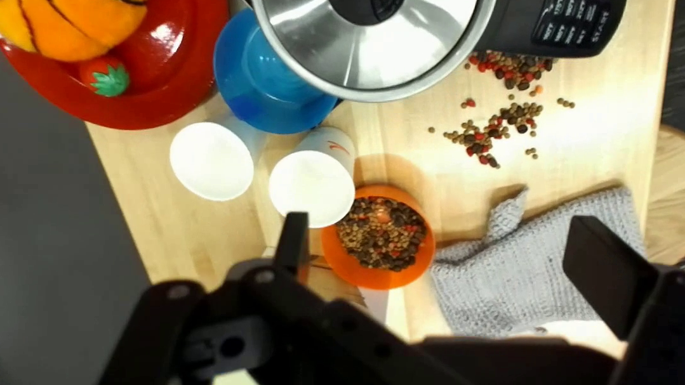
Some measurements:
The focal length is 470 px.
Estimate the real-world distance between the bowl at (x=378, y=278) and the plush pumpkin at (x=61, y=1). [cm] Answer in a sentence.
They're about 39.6 cm apart.

What distance separates the bowl at (x=378, y=278) from the camera? [cm] Answer in a sentence.
That's 53.3 cm.

What's the camera depth reading for the plush pumpkin at (x=61, y=1)? [cm] Tell me briefly.
36.4 cm from the camera.

Is the spot at (x=532, y=13) more remote from the camera than the spot at (x=522, y=162)? Reply YES or NO.
NO

